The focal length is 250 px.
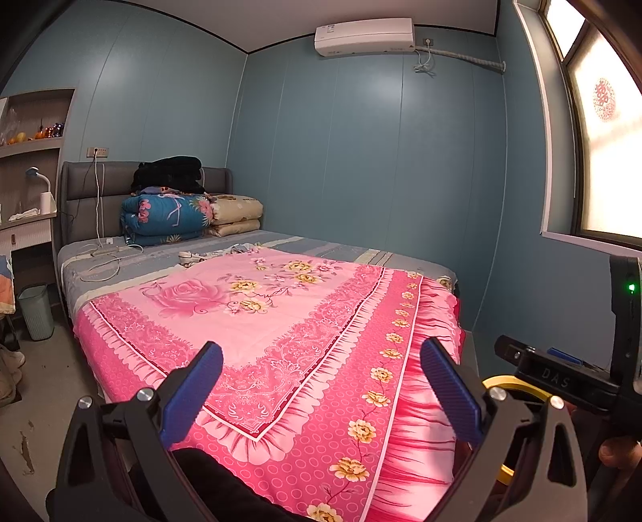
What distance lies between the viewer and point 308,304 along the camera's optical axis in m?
0.82

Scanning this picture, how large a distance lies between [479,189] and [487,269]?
0.59m

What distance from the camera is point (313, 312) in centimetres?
76.7

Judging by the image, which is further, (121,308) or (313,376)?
(121,308)

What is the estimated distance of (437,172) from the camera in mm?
1580

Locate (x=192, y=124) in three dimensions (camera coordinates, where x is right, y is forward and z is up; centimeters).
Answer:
(-129.0, 189.5, 148.7)

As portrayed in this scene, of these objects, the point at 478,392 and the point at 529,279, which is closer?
the point at 478,392

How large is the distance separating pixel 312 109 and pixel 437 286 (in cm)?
189.8

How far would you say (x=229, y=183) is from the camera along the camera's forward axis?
244.5 cm

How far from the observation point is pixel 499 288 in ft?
4.09

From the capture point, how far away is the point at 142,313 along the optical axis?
1.941ft

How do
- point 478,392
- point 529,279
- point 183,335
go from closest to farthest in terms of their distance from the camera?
1. point 478,392
2. point 183,335
3. point 529,279

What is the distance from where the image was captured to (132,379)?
34.9 centimetres

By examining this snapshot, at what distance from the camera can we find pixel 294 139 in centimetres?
204.8

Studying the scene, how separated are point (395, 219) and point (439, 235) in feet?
1.19

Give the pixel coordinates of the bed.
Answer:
(280, 304)

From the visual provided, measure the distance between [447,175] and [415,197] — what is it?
31.1cm

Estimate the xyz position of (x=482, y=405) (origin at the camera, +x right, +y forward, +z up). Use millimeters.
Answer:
(59, 66, -48)
